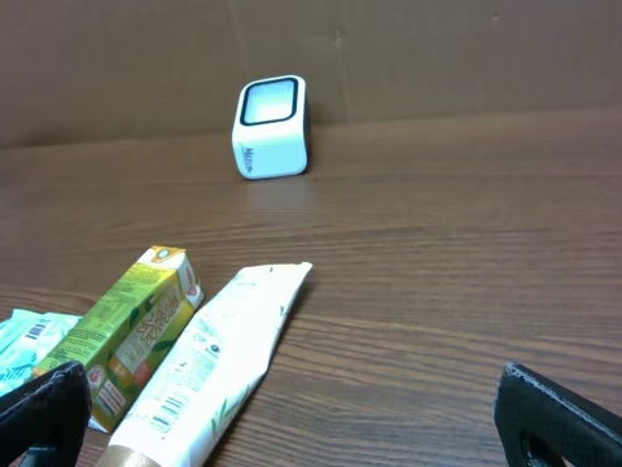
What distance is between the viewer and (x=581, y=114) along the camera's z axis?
1.731 ft

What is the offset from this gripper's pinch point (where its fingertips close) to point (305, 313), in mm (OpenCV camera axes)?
(0, 29, 243)

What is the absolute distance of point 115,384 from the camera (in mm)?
279

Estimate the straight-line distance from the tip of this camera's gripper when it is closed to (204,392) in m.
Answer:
0.181

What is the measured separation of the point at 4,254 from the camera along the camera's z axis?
49.7 cm

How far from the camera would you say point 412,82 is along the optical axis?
1.905ft

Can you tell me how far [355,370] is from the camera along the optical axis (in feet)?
0.944

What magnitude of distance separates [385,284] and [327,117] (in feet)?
1.215

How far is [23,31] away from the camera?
701 millimetres

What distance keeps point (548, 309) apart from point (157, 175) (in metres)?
0.517

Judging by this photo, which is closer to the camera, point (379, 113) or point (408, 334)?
point (408, 334)

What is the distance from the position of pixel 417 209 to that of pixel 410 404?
0.213m

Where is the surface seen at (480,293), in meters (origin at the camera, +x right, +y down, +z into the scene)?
(0.128, 0.046, 0.324)

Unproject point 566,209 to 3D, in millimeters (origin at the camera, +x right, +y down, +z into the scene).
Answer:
(229, -22, 386)

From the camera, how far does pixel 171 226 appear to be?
1.582 ft

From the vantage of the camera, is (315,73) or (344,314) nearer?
(344,314)

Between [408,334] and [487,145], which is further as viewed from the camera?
[487,145]

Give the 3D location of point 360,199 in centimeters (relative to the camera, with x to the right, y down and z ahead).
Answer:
(5.4, -3.7, 45.9)

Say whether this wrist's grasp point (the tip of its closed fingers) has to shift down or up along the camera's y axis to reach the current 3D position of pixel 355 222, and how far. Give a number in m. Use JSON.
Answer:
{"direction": "up", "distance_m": 0.046}

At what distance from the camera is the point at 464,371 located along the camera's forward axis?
0.900 ft

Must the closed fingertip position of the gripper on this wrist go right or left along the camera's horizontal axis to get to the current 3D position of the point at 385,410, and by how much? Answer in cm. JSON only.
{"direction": "right", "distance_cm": 5.1}

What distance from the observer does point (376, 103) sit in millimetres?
611

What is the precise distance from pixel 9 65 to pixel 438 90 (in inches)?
30.28

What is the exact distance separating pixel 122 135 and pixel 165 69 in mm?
181

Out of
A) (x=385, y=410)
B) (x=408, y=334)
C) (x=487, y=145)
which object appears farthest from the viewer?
(x=487, y=145)

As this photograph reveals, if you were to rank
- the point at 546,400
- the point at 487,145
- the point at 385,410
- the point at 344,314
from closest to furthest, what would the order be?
the point at 546,400 < the point at 385,410 < the point at 344,314 < the point at 487,145

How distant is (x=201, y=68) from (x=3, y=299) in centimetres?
42.7
